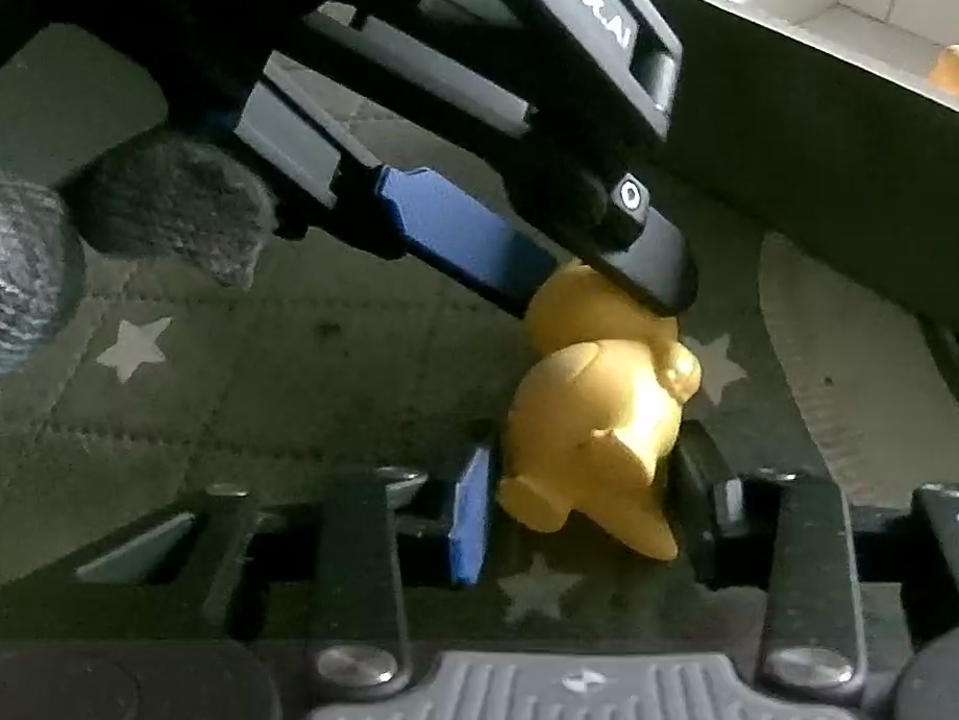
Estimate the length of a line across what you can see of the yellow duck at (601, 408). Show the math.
Actual span ≈ 3.1 cm
Edge pixels: (514, 397), (680, 419)
Span in the image = √((680 − 514)² + (419 − 397)²) = 167 px
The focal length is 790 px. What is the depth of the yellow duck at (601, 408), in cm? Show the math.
Distance from the camera = focal length × actual span / span in the image = 790 × 3.1 / 167 = 14.7 cm
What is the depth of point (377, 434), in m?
0.197
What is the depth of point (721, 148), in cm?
25.8
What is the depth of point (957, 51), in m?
0.250
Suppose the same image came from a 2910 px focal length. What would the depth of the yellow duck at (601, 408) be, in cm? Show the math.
Distance from the camera = focal length × actual span / span in the image = 2910 × 3.1 / 167 = 54.0 cm
